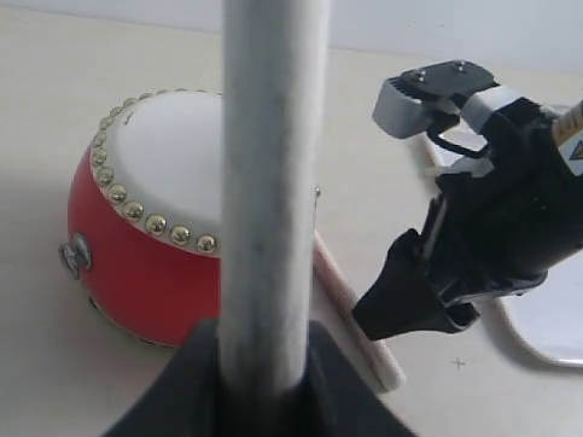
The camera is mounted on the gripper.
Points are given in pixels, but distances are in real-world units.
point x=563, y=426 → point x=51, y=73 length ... 0.467 metres
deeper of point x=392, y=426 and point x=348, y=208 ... point x=348, y=208
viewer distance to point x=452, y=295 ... 0.318 metres
